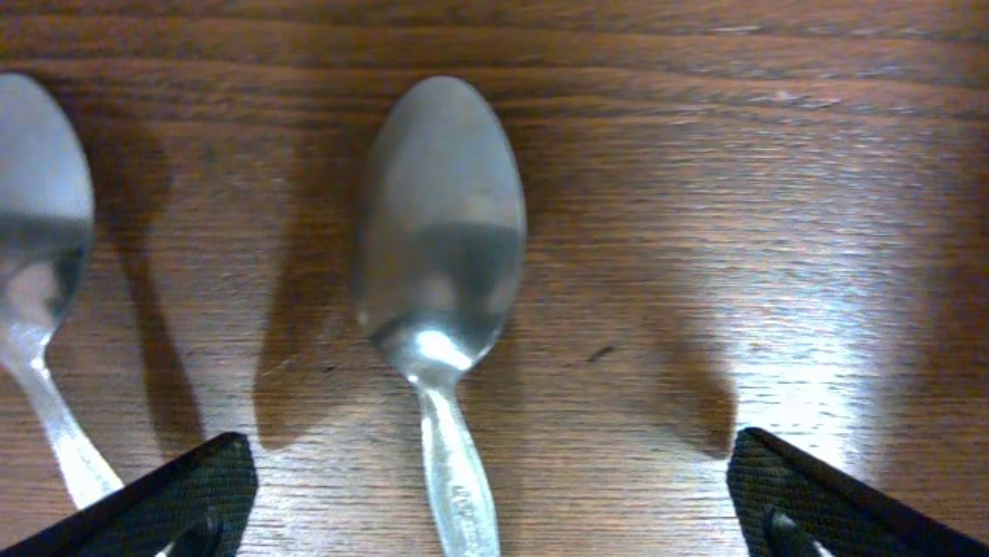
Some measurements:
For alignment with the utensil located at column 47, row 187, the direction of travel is left.
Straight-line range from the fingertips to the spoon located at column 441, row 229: 47 millimetres.
